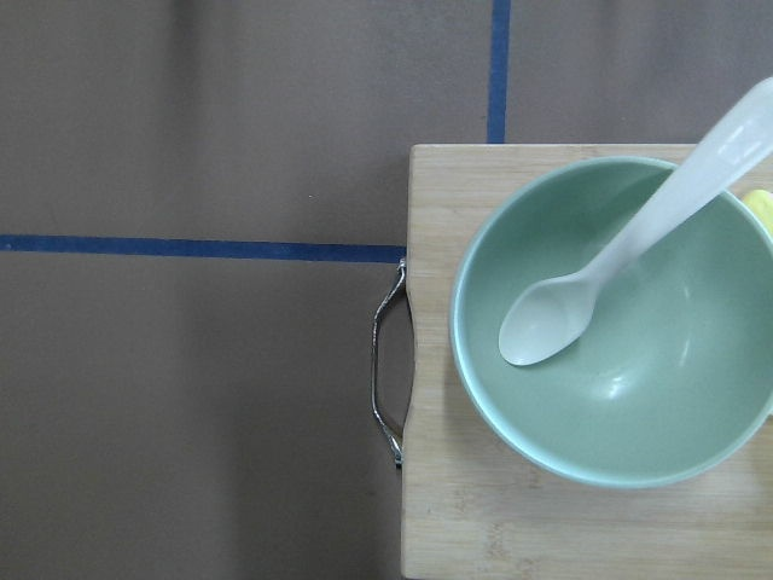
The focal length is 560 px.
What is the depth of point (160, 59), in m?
0.332
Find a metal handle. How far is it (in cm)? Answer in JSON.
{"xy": [393, 431], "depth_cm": 31.6}
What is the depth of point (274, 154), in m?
0.328
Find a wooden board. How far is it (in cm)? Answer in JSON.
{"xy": [487, 514], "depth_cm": 30.2}
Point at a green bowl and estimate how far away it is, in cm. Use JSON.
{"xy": [661, 389], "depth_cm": 26.1}
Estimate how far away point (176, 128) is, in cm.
33.1
